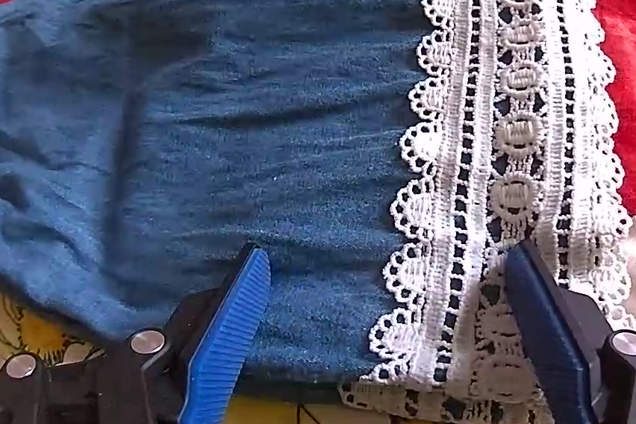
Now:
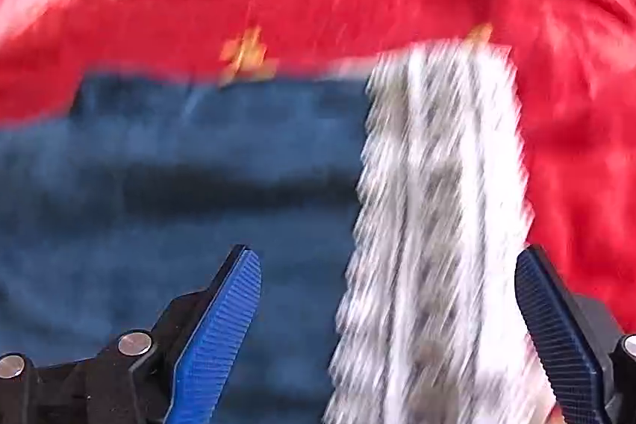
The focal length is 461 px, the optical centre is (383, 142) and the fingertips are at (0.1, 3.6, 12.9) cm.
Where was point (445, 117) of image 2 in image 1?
out of view
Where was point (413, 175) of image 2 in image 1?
[484, 2]
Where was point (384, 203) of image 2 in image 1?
[453, 29]
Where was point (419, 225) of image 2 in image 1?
[494, 56]
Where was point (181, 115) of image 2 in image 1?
out of view
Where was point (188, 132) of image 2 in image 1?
out of view
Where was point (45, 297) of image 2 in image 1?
[39, 160]
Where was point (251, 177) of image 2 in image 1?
[290, 9]
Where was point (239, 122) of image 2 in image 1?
out of view
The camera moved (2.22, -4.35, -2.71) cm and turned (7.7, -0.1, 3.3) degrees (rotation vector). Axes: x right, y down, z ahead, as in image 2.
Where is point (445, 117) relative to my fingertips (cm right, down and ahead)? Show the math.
Same point in image 1: out of view, so can't triangulate
Estimated depth ≈ 20.6 cm
Right of the camera = (x - centre x) · depth / focal length = (445 - 383) · 20.6 / 461 = 2.8 cm
Down from the camera = (y - centre y) · depth / focal length = (117 - 142) · 20.6 / 461 = -1.1 cm
Offset = (right, down, depth) - fingertips = (2.8, -1.1, 20.6) - (0.1, 3.6, 12.9) = (2.7, -4.7, 7.7) cm
Between the fingers? no
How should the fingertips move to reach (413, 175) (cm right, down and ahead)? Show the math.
Same point in image 1: (484, 2)
Lens distortion: small
Corrected for the turn = (484, 2) rotated by (-7.7, 0.1, -3.3) degrees = (475, 62)
Parallax in y = 62 - 175 = -113 px
Pixels from centre = 62 - 142 = -80 px
Depth = (focal length · move down - pixels from centre · move ahead) / parallax = (461 · (-4.35) - (-80) · (-2.71)) / (-113) = (-2005.35 - 216.8) / (-113) = -2222.15 / (-113) = 19.7 cm
Right of the camera = (x - centre x) · depth / focal length = (413 - 383) · 19.7 / 461 = 1.3 cm
Down from the camera = (y - centre y) · depth / focal length = (175 - 142) · 19.7 / 461 = 1.4 cm
Offset = (right, down, depth) - fingertips = (1.3, 1.4, 19.7) - (0.1, 3.6, 12.9) = (1.2, -2.2, 6.8) cm
Between the fingers? no
